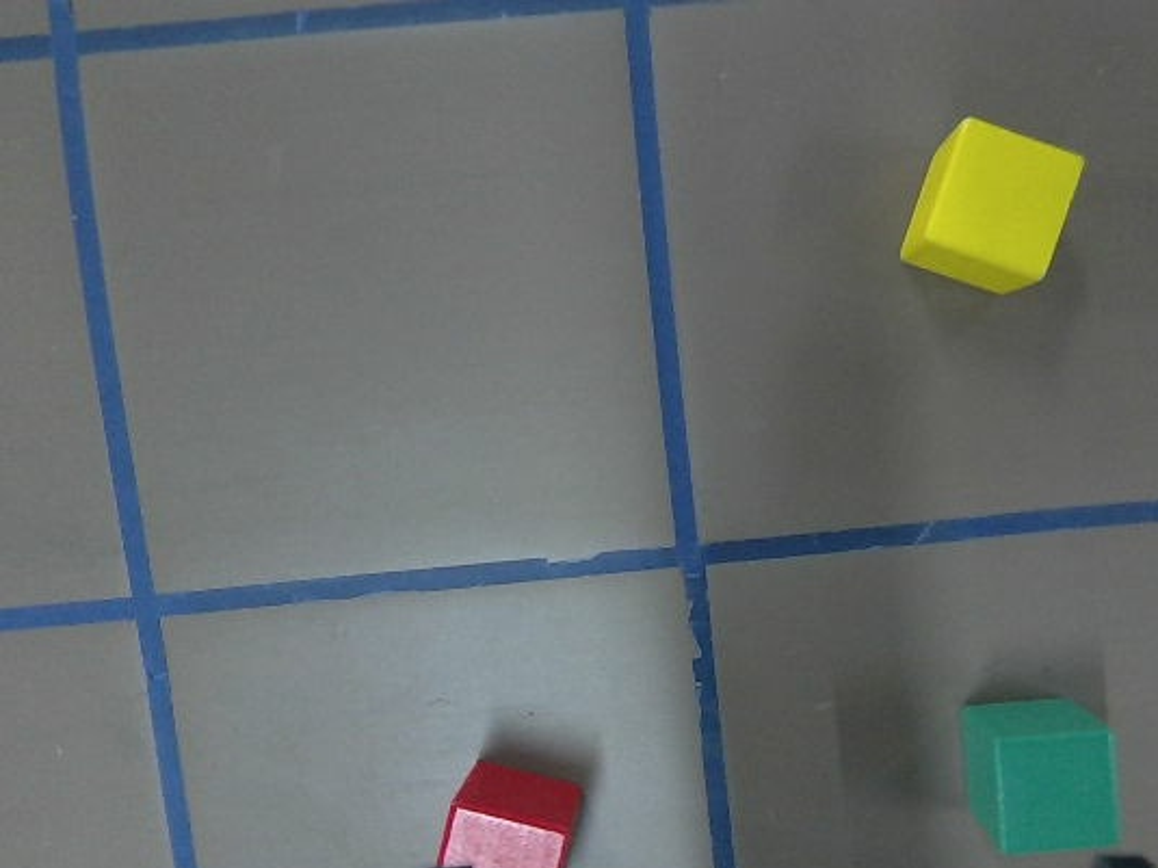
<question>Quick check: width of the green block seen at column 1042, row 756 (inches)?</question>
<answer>My estimate is 2.2 in.</answer>
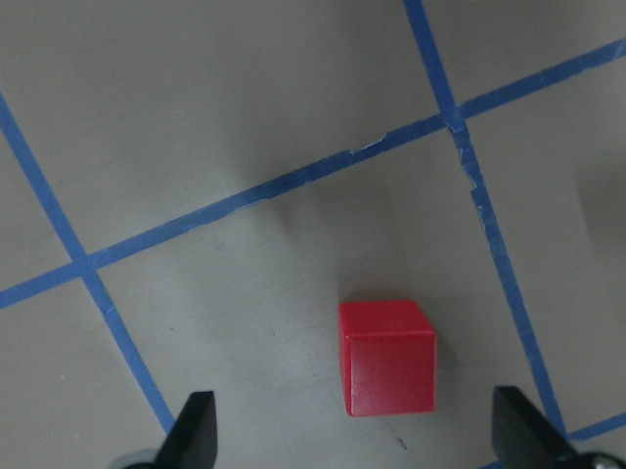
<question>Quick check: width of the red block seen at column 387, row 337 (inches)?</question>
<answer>My estimate is 1.8 in.</answer>
